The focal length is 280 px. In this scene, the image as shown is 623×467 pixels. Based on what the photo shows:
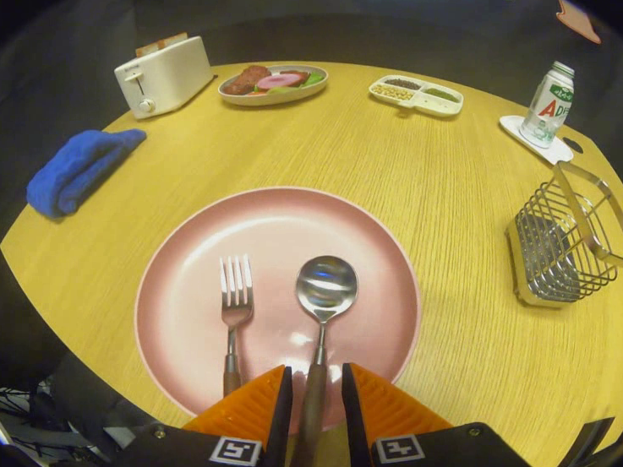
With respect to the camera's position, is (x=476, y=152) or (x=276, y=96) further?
(x=276, y=96)

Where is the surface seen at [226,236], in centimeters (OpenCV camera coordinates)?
(-6.6, 0.2, 20.7)

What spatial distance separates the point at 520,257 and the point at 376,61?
2.109 ft

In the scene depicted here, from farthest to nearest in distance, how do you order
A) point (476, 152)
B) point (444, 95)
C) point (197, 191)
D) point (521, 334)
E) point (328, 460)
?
point (444, 95) > point (476, 152) > point (197, 191) > point (521, 334) > point (328, 460)

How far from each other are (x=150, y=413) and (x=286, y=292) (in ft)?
0.469

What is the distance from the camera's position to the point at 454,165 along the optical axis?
273 millimetres

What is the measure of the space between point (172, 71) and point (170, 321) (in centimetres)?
46.1

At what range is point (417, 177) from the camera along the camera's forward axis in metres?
0.258

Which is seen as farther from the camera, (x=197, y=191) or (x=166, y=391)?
(x=197, y=191)

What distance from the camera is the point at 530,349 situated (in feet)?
0.447

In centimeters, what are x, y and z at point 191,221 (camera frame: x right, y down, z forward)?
(-9.0, -1.2, 19.6)

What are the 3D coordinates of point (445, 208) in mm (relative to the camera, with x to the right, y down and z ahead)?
(119, -28, 228)

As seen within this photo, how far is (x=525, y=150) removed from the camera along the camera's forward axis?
31.1 centimetres

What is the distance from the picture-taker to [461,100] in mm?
389

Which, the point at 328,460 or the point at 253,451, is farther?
the point at 328,460

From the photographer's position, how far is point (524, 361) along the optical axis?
0.131m

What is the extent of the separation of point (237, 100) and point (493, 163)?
36.6cm

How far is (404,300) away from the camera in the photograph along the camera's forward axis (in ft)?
0.523

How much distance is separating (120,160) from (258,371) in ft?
1.225

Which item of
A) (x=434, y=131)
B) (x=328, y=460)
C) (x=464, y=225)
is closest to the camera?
(x=328, y=460)

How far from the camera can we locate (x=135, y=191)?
0.274 m

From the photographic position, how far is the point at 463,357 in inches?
5.59

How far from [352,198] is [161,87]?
0.404 metres
